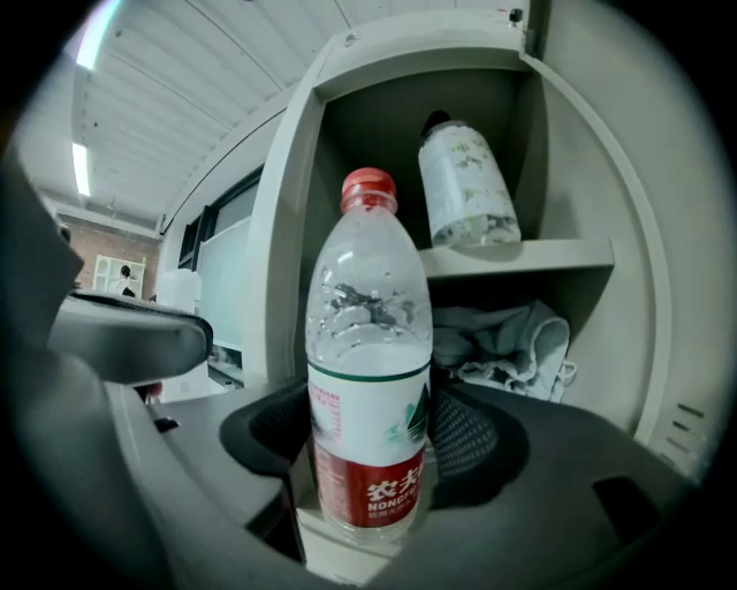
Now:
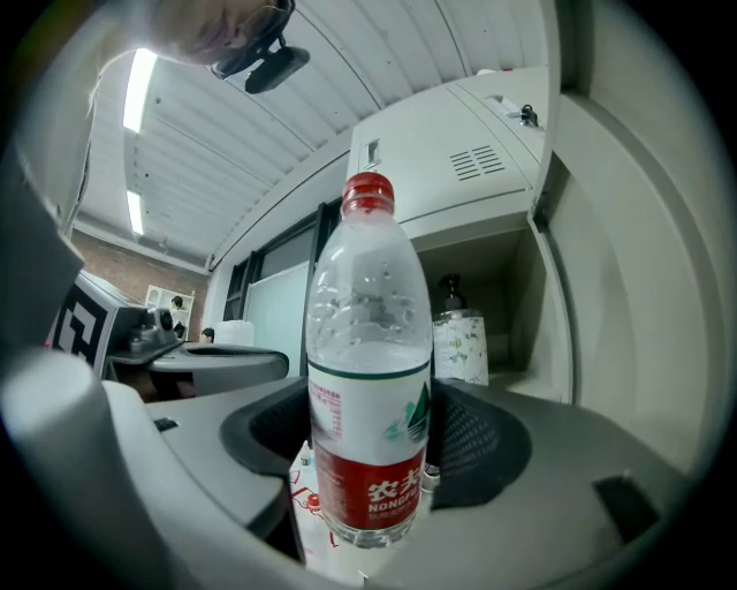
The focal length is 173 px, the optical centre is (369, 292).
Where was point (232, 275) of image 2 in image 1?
[184, 237]
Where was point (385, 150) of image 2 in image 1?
[364, 35]
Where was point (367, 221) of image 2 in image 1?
moved
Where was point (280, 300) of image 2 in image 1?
[233, 254]
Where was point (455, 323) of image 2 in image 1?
[454, 131]
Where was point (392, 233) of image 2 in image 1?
moved
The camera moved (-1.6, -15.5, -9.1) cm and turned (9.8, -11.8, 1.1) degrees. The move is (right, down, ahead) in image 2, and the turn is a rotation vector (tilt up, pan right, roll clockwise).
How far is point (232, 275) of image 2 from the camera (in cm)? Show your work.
Match in image 1: (184, 237)
Lens distortion: too large to triangulate
Estimated depth ≈ 283.3 cm
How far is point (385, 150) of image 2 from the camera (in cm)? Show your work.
Match in image 1: (364, 35)
Lens distortion: too large to triangulate
Estimated depth ≈ 29.5 cm
